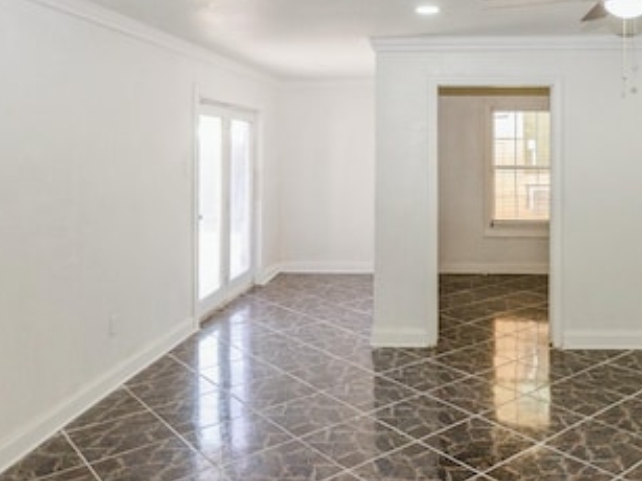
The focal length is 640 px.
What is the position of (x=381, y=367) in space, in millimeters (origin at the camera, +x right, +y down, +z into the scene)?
(471, 943, 4724)

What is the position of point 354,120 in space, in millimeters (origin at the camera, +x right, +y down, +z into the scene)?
(473, -1562, 8304)

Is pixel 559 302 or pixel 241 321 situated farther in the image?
pixel 241 321

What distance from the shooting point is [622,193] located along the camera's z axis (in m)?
4.81

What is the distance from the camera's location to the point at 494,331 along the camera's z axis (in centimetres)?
560

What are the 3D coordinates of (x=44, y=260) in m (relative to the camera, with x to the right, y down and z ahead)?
(-1.47, 0.11, 3.75)

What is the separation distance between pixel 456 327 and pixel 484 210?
9.48ft

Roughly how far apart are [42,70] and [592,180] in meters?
3.86

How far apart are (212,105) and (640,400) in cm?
463

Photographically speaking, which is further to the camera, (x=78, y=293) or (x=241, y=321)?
(x=241, y=321)

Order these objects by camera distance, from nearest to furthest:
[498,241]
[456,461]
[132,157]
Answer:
[456,461], [132,157], [498,241]

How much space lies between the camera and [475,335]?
5.48m

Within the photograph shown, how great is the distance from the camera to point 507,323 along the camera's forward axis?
588cm

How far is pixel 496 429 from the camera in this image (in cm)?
351

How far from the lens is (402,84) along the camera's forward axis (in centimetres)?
506

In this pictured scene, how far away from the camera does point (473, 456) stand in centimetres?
319

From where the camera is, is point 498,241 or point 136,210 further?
point 498,241

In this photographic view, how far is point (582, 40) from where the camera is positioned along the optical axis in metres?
4.70

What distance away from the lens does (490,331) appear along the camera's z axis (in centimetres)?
560

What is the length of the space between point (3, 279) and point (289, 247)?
212 inches

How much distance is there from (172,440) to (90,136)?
188 cm

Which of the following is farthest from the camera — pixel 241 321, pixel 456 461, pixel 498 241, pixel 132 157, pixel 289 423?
pixel 498 241

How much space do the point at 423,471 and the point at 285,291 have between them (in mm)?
4542
